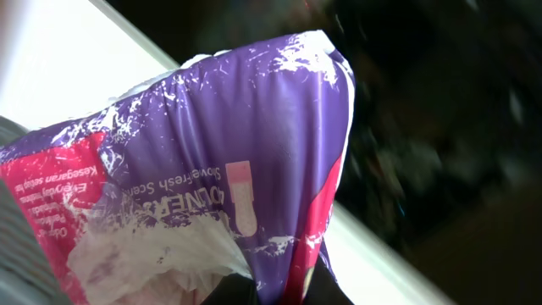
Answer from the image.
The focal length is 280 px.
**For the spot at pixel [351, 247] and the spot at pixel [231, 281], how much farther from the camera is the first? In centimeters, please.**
Roughly 48.5 cm

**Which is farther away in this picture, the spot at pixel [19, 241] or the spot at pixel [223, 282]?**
The spot at pixel [19, 241]

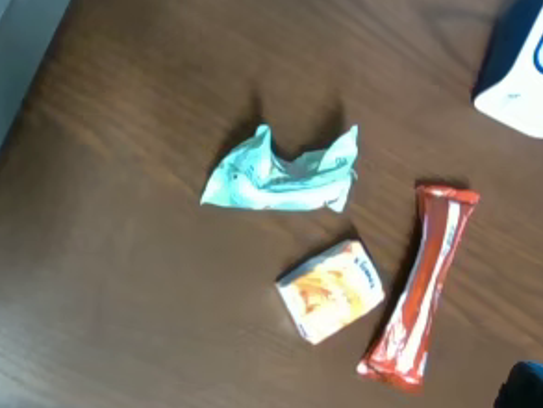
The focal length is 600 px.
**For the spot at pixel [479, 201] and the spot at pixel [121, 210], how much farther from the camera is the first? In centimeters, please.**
Roughly 11.0 cm

